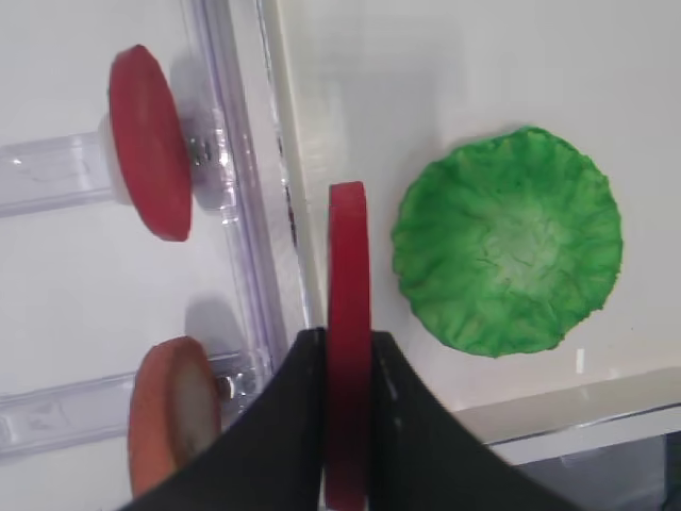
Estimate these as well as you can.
**Question:** Which of the red tomato slice near (x=347, y=266) or the surface at (x=204, y=325) is the shorter distance from the camera?
**Answer:** The red tomato slice near (x=347, y=266)

**Question:** If I'm looking through this camera, how far away is the off-white tray near (x=351, y=95)? Roughly is fine.
**Answer:** About 10 inches

**Question:** What's the depth to the surface at (x=54, y=181)? Roughly is fine.
**Answer:** About 10 inches

